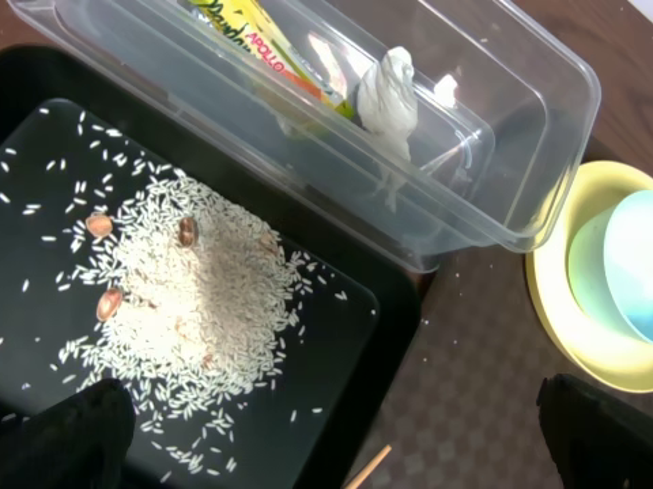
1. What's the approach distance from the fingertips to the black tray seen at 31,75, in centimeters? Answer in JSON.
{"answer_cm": 20.1}
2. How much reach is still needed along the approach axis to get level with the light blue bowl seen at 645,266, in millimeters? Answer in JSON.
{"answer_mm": 260}
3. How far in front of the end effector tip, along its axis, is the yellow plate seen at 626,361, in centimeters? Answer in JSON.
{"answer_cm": 21.0}
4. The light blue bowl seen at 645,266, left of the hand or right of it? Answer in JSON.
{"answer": "right"}
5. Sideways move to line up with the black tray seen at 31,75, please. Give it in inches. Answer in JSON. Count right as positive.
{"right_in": -6.9}
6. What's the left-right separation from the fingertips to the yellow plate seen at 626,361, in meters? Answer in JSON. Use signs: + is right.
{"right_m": 0.239}
